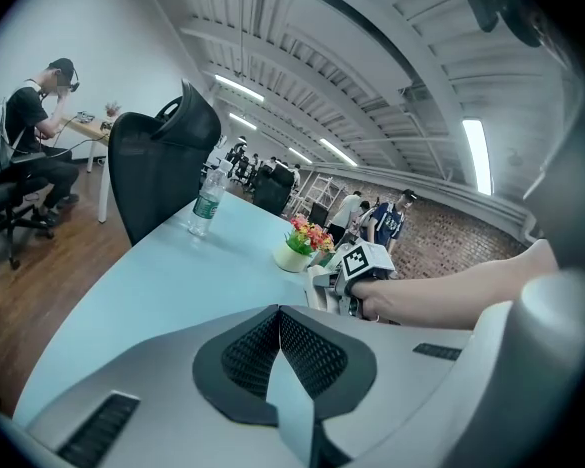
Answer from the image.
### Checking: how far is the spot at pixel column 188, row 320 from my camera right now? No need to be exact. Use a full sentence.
In this image, the depth of the spot at pixel column 188, row 320 is roughly 8 inches.

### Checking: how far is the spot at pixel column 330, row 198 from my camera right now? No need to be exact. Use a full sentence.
In this image, the depth of the spot at pixel column 330, row 198 is roughly 204 inches.

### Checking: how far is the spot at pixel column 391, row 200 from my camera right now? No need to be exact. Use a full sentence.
In this image, the depth of the spot at pixel column 391, row 200 is roughly 128 inches.

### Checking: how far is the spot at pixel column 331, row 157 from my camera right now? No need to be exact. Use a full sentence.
In this image, the depth of the spot at pixel column 331, row 157 is roughly 200 inches.

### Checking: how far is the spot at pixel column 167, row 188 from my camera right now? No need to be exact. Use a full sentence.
In this image, the depth of the spot at pixel column 167, row 188 is roughly 13 inches.

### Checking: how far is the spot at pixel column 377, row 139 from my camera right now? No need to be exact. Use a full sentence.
In this image, the depth of the spot at pixel column 377, row 139 is roughly 99 inches.

